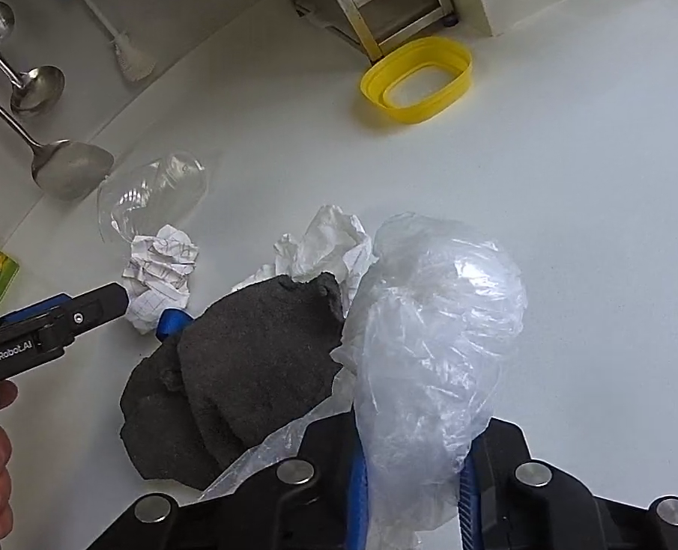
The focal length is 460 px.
distance camera to pixel 162,331: 0.246 meters
pixel 115,46 camera distance: 0.432 meters
est. distance pixel 162,331 to pixel 318,168: 0.145 meters
distance camera to pixel 470,321: 0.095 meters
lens-to-pixel 117,12 distance: 0.408 meters
pixel 318,168 z distance from camera: 0.304 meters
